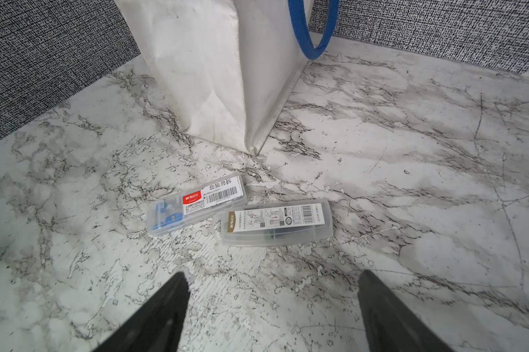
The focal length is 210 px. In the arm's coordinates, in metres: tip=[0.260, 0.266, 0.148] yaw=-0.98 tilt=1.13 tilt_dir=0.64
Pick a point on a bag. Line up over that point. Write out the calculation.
Bag: at (217, 42)
Going straight down, the gripper lands at: (287, 315)
Gap right in the picture ≈ -0.060 m
Gap up in the picture ≈ 0.215 m
Picture right, in the arm's axes = (cos(yaw), sin(yaw)) = (cos(-0.98), sin(-0.98)) = (0.557, -0.830)
Picture up, in the arm's axes = (-sin(yaw), cos(yaw)) = (0.830, 0.557)
Move = gap right × picture right + gap up × picture up = -0.060 × (0.557, -0.830) + 0.215 × (0.830, 0.557) = (0.145, 0.170) m
Goal = tip + move = (0.260, 0.266) + (0.145, 0.170) = (0.405, 0.436) m
Distance to move = √(0.145² + 0.170²) = 0.223 m
Lined up before moving (within 0.02 m)? 0.223 ≥ 0.02, so no
